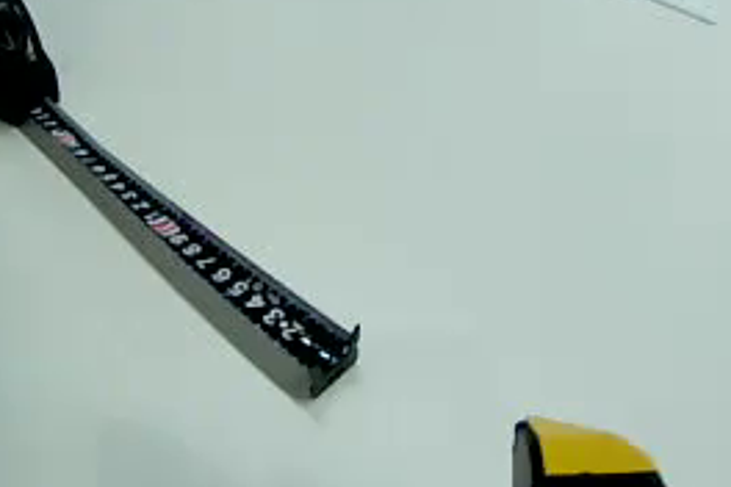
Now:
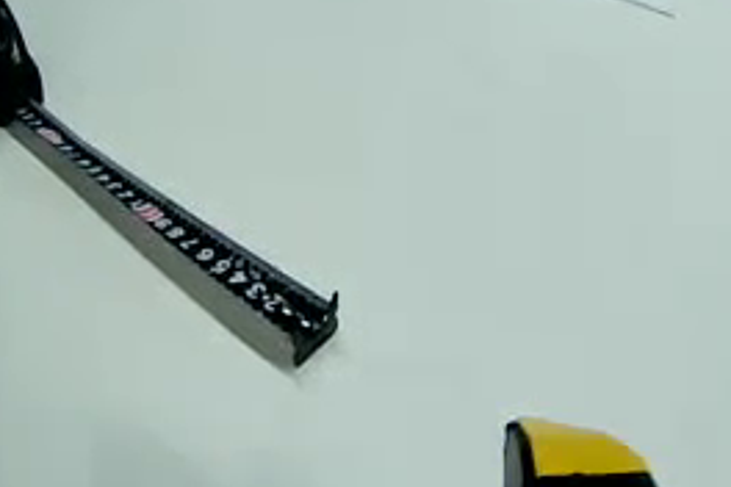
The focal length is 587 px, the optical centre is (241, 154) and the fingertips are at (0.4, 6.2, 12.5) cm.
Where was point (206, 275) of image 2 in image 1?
[222, 297]
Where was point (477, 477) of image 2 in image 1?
[489, 482]
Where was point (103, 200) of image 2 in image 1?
[118, 211]
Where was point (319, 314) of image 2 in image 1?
[339, 345]
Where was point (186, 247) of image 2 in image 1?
[202, 266]
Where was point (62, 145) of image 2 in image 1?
[76, 148]
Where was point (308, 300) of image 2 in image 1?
[329, 330]
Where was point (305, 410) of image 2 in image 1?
[321, 438]
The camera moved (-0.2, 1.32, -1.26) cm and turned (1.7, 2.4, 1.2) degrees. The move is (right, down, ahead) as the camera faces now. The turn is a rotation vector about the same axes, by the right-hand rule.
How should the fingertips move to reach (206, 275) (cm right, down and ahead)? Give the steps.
Match in image 1: (222, 297)
Lens distortion: small
Corrected for the turn = (222, 297) rotated by (-1.7, -2.4, -1.2) degrees = (200, 317)
Shift in y = 317 - 275 = 42 px
Pixels from centre = 317 - 154 = 163 px
Depth = (focal length × move down - pixels from centre × move ahead) / shift = (587 × 1.32 - 163 × (-1.26)) / 42 = (774.84 - (-205.38)) / 42 = 980.22 / 42 = 23.3 cm
Right of the camera = (x - centre x) × depth / focal length = (206 - 241) × 23.3 / 587 = -1.4 cm
Down from the camera = (y - centre y) × depth / focal length = (275 - 154) × 23.3 / 587 = 4.8 cm
Offset = (right, down, depth) - fingertips = (-1.4, 4.8, 23.3) - (0.4, 6.2, 12.5) = (-1.8, -1.4, 10.8) cm
Would the fingertips close on that exact spot? no
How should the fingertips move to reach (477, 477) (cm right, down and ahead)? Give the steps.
Match in image 1: (489, 482)
Lens distortion: too large to triangulate
Estimated depth ≈ 16.6 cm
Right of the camera ≈ 8.0 cm
Down from the camera ≈ 11.0 cm
Offset = (right, down, depth) - fingertips = (8.0, 11.0, 16.6) - (0.4, 6.2, 12.5) = (7.6, 4.8, 4.1) cm
Would the fingertips close on that exact spot? no
